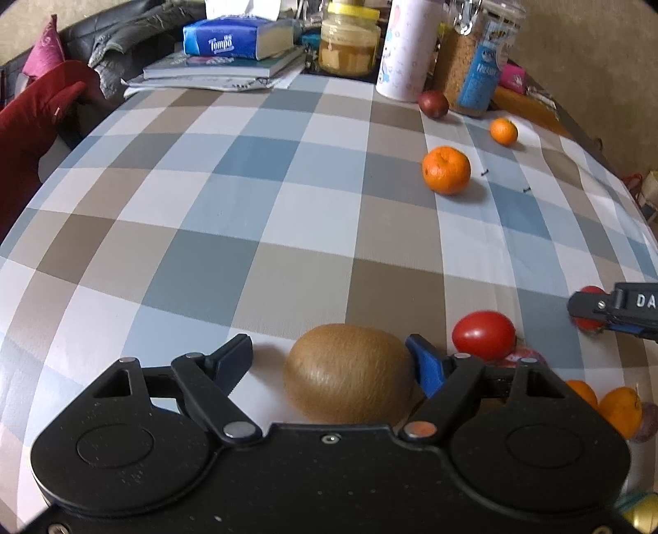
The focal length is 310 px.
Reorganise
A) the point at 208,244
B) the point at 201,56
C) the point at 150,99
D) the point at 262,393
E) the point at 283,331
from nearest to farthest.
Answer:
the point at 262,393 < the point at 283,331 < the point at 208,244 < the point at 150,99 < the point at 201,56

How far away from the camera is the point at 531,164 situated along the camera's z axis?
1.035 feet

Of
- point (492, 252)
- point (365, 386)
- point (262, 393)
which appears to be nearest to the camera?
point (365, 386)

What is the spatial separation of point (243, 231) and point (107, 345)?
121mm

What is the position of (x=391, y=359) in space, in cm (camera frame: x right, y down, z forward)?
(2.4, 3.8, 12.1)

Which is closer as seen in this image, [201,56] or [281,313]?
[281,313]

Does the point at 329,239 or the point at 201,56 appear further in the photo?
the point at 201,56

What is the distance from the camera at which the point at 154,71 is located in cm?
35.8

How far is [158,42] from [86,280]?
0.669 metres

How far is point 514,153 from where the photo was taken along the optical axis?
322 mm

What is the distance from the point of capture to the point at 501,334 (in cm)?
14.5

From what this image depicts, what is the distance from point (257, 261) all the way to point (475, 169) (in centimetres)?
23.6

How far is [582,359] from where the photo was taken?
0.169m

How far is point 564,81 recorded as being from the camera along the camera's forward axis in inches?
39.78

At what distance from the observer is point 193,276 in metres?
0.180

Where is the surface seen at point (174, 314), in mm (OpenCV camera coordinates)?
(-94, 27, 164)

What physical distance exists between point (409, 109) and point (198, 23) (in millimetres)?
376

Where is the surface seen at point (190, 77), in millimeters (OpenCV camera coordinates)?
(-209, -282, 355)

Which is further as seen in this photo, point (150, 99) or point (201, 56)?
point (201, 56)

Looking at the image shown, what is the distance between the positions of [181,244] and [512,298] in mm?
238

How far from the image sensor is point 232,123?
286 mm

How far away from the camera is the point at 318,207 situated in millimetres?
224

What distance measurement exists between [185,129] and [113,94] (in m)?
0.394
